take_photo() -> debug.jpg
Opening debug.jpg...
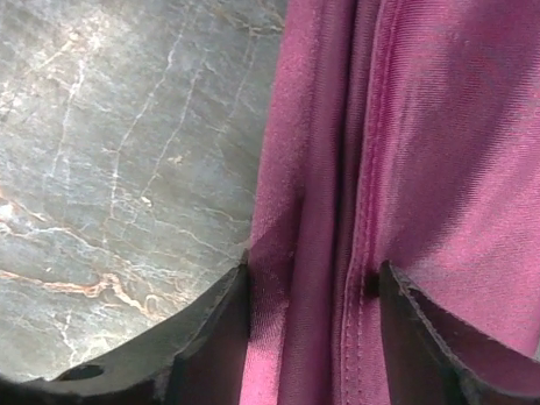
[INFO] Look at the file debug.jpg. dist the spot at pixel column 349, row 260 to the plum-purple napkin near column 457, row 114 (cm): 4.9
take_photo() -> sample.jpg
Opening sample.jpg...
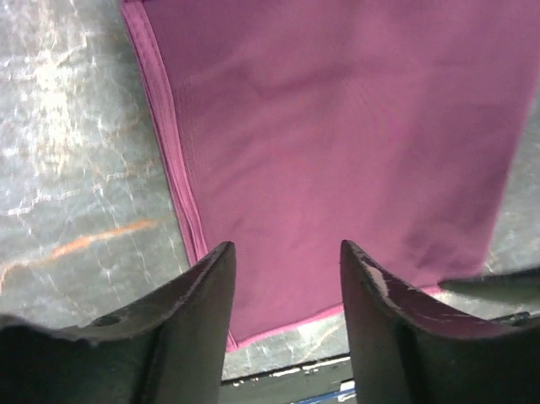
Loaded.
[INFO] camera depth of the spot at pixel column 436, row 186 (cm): 26.6
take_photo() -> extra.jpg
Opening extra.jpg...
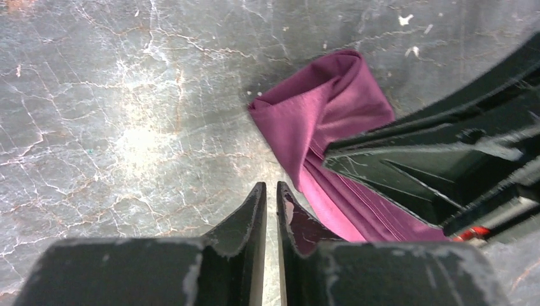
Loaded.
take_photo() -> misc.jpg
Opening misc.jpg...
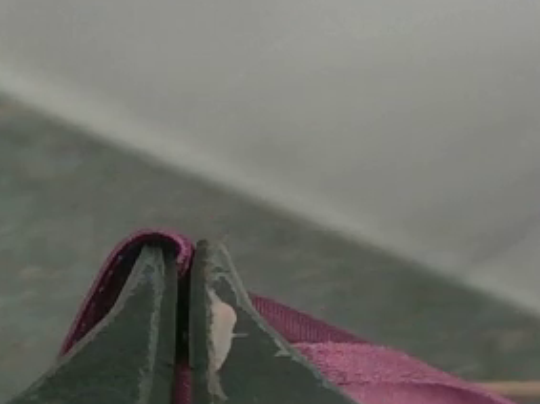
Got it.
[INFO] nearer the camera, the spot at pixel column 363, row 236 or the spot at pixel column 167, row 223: spot at pixel column 167, row 223
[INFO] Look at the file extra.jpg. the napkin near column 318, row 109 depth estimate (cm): 17.1
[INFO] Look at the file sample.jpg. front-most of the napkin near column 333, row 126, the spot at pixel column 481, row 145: napkin near column 333, row 126
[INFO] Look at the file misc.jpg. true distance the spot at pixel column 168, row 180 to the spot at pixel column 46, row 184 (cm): 13.7
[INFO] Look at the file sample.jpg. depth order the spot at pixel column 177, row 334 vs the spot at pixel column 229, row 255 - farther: spot at pixel column 229, row 255
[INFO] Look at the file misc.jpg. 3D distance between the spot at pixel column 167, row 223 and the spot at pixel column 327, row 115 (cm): 19.9
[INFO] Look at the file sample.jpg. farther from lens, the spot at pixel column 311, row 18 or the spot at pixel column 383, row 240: spot at pixel column 383, row 240
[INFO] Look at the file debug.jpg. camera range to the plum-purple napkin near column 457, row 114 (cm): 13.1
